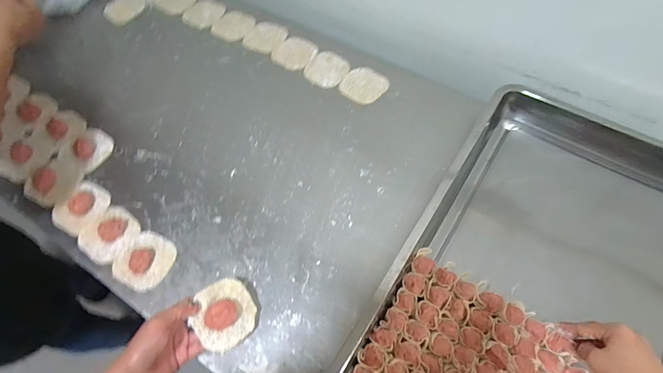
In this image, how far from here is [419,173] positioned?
1.928 feet

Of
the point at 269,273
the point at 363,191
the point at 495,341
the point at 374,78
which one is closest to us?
the point at 495,341

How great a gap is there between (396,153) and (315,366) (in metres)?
0.35

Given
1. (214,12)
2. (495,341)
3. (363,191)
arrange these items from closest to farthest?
(495,341) < (363,191) < (214,12)

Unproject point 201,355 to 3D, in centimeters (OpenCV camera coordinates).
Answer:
(-17.0, 22.2, 47.8)

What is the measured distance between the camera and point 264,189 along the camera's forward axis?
59.0 cm

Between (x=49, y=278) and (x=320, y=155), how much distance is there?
659 millimetres

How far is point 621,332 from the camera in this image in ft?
1.25

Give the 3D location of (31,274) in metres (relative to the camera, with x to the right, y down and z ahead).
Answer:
(-0.612, 0.179, 0.741)

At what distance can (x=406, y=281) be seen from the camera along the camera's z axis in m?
0.49

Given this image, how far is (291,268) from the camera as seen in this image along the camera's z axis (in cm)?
53.1

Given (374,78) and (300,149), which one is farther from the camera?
(374,78)

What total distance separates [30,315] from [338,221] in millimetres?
746

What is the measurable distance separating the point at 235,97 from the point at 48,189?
34.8 cm

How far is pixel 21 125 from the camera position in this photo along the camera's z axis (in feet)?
2.15

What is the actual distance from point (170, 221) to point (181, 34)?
436 millimetres

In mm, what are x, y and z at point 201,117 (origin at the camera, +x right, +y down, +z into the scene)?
(-234, -125, 655)

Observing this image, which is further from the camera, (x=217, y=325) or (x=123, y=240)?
(x=123, y=240)

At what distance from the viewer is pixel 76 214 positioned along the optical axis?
1.899ft

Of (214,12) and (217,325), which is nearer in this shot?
(217,325)

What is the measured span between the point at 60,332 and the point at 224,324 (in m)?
0.69

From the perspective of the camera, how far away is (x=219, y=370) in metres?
0.47

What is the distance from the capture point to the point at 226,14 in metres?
0.78
